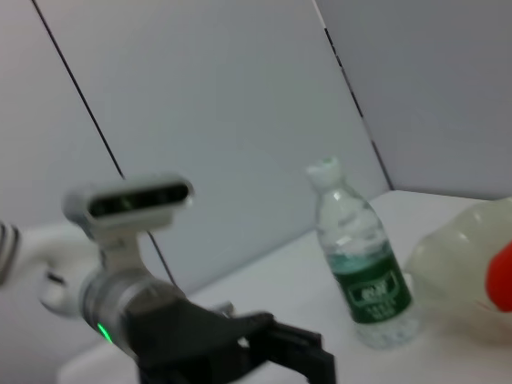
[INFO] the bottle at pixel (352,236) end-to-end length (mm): 178
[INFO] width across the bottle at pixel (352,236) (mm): 57
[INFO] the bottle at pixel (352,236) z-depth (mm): 483
